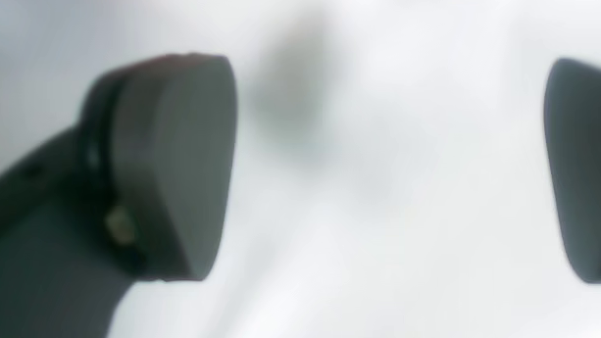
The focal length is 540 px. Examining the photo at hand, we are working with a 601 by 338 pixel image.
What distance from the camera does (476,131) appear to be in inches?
9.36

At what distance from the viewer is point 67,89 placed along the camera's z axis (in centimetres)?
26.1

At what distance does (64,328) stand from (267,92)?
0.602ft

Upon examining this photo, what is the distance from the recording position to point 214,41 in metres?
0.26

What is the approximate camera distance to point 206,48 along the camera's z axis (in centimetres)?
25.6

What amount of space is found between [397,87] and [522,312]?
114 mm

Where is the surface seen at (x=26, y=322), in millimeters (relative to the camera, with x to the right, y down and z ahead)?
(-31, 18, 71)

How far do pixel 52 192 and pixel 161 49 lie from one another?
196mm

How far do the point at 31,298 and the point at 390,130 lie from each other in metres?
0.19

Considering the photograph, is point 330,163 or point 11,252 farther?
point 330,163

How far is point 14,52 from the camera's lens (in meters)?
0.27

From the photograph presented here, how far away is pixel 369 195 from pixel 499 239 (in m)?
0.06

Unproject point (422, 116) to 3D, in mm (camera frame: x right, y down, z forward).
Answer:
(56, -24, 241)

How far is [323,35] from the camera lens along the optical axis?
0.25 m

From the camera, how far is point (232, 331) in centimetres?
24.4

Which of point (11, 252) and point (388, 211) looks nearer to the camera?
point (11, 252)

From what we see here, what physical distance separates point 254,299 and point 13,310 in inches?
7.08

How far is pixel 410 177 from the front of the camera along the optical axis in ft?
0.79

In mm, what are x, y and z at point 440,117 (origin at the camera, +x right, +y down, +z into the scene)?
(65, -24, 240)

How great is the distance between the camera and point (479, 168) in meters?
0.24
